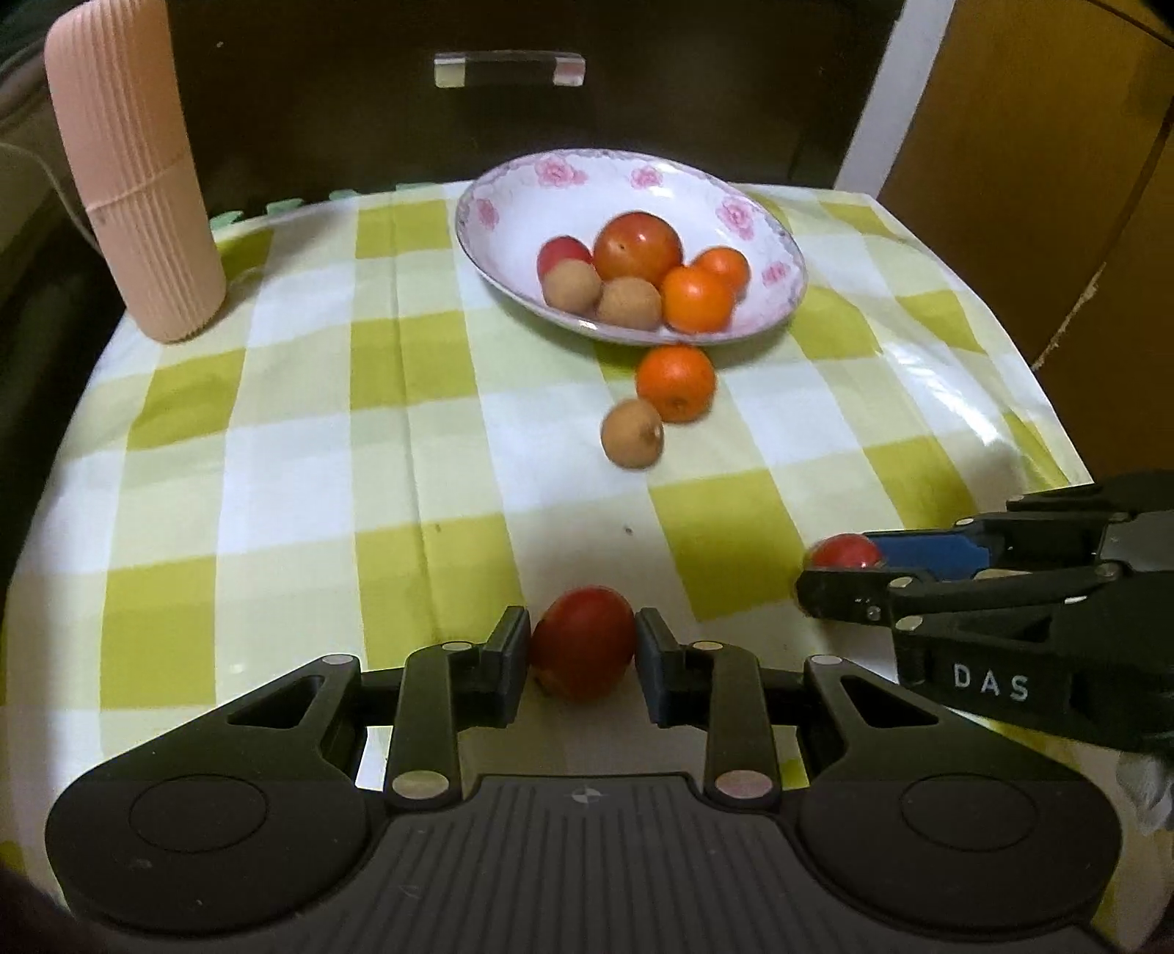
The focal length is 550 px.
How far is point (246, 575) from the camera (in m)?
0.168
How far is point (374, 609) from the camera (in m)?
0.172
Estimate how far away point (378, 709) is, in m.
0.091
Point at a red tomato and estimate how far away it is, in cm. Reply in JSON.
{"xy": [584, 644], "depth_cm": 13.8}
